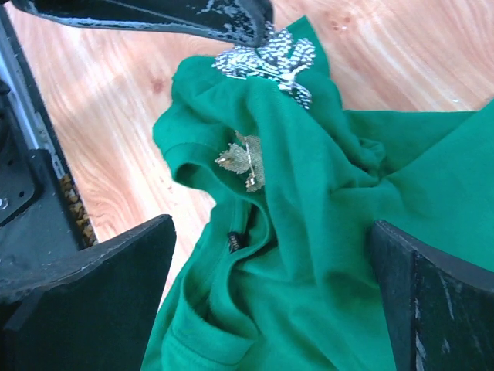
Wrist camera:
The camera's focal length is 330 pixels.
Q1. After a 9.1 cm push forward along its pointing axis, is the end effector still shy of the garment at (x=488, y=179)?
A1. No.

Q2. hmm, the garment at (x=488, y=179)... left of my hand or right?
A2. Right.

